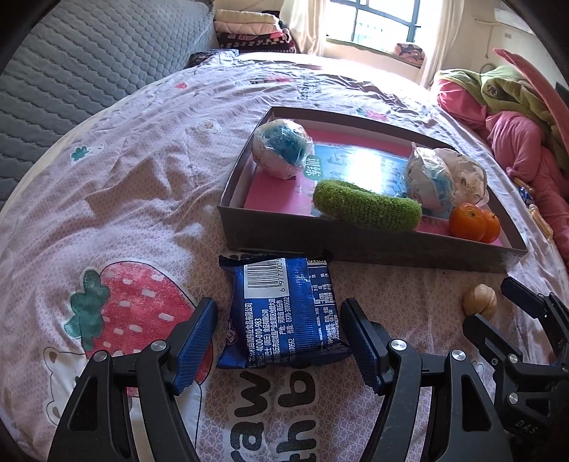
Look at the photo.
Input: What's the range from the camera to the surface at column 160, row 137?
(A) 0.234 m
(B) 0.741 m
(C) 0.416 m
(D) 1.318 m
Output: (A)
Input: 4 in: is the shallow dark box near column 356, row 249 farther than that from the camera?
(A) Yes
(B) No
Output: (A)
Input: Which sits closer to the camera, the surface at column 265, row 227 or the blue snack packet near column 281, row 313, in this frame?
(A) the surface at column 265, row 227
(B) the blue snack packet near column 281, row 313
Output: (B)
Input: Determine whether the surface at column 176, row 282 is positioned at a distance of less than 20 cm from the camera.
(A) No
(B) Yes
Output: (B)
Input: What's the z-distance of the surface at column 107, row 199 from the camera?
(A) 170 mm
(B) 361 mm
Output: (A)
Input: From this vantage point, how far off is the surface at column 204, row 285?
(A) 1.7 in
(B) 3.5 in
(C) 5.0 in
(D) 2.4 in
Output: (C)
